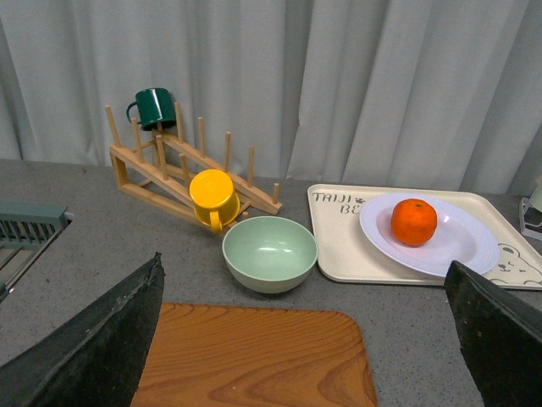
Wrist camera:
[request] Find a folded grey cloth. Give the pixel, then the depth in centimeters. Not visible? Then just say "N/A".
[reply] N/A
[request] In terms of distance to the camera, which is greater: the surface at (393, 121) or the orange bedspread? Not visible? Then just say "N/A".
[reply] N/A
[request] What's the z-distance of the orange from the camera? Give it in centimeters. Not visible? Then just say "N/A".
[reply] approx. 53.8 cm
